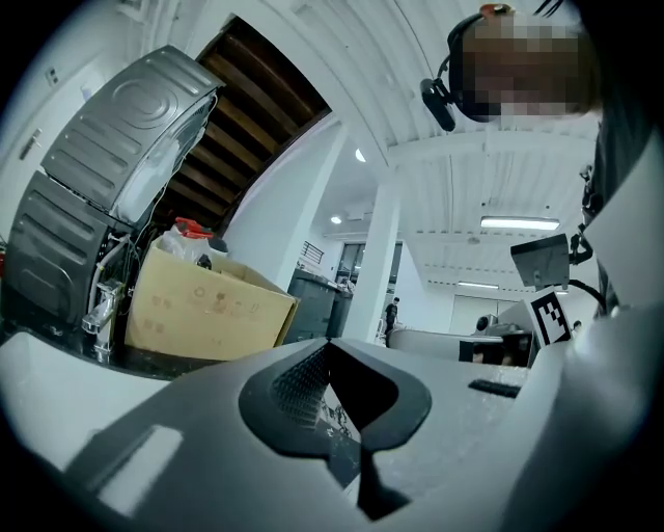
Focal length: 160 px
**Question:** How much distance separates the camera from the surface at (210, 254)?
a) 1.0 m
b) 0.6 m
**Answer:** b) 0.6 m

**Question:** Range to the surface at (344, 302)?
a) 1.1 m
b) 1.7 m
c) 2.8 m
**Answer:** b) 1.7 m

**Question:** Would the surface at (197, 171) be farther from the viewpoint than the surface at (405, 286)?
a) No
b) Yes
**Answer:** a) No

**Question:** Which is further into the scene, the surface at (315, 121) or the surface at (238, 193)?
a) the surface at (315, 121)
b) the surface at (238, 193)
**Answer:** b) the surface at (238, 193)

